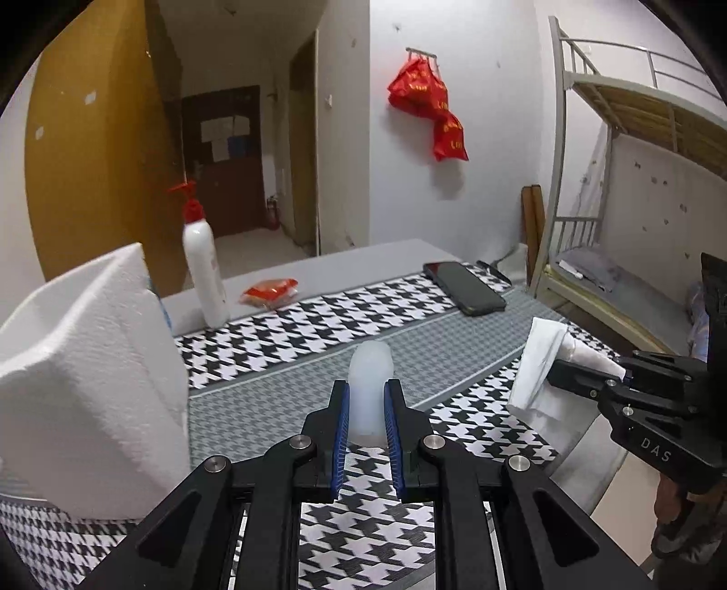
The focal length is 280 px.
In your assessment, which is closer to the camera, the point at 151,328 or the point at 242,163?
the point at 151,328

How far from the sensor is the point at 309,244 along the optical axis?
2829mm

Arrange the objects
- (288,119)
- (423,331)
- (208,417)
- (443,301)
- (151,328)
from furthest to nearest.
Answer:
(288,119)
(443,301)
(423,331)
(208,417)
(151,328)

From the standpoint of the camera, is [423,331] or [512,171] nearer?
[423,331]

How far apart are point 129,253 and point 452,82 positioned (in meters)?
1.743

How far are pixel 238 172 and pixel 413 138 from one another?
2.794 meters

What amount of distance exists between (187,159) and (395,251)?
11.788ft

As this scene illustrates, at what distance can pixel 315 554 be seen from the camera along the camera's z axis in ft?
0.443

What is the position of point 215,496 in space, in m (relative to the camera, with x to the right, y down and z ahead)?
(-0.035, 0.042, 0.049)

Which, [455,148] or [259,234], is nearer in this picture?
[455,148]

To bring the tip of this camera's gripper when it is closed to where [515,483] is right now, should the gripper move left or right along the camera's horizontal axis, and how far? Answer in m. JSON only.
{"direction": "right", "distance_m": 0.037}

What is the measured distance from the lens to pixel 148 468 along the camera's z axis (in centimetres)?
11.3

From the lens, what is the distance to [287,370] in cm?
29.0

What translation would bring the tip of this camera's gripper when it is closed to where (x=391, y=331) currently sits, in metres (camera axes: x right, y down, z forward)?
(0.033, -0.016, 0.219)

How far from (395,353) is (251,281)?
0.993ft

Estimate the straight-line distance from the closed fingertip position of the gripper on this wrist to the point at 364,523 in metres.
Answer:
0.114

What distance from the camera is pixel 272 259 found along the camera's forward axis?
8.405 ft

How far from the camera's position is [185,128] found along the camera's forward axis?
2.365 m

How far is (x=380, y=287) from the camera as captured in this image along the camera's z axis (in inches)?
17.49

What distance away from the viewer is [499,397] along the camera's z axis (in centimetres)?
25.1

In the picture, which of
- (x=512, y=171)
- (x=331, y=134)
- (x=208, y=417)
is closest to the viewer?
(x=208, y=417)

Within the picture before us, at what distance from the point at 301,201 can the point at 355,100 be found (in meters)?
1.583

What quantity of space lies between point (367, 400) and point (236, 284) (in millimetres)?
423

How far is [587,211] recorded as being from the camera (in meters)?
1.520

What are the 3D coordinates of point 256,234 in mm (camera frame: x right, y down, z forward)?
(-1416, -1062, 3326)

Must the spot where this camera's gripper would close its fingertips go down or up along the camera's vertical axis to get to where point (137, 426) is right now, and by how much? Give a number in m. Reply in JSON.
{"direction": "down", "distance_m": 0.033}

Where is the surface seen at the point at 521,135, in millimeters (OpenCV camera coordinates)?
(1157, -1342, 1512)
